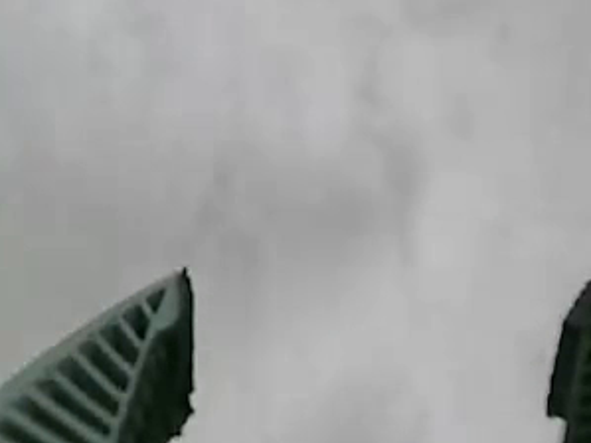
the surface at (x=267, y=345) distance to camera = 6.2 in
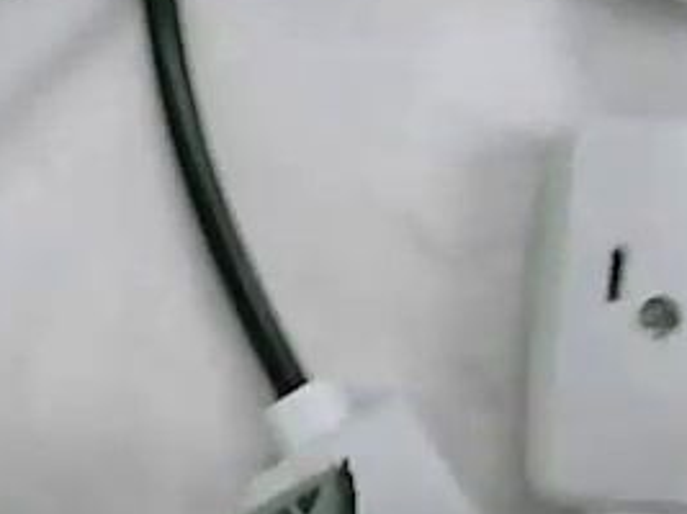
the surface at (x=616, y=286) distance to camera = 5.6 in
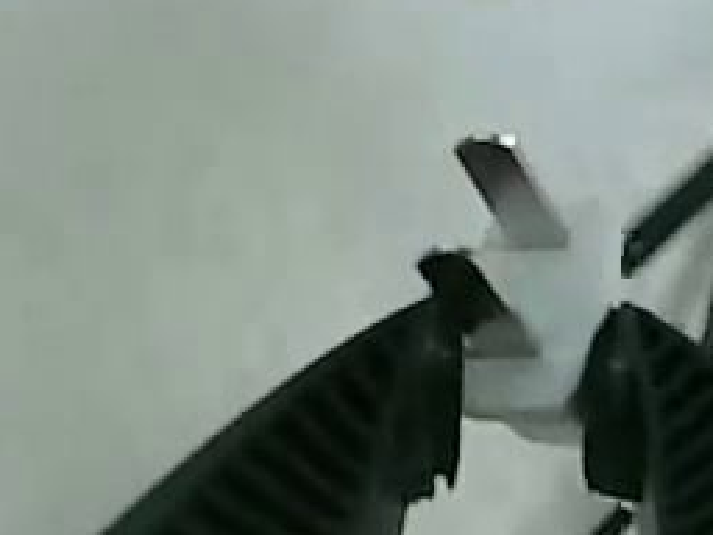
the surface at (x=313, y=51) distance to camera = 11.8 in
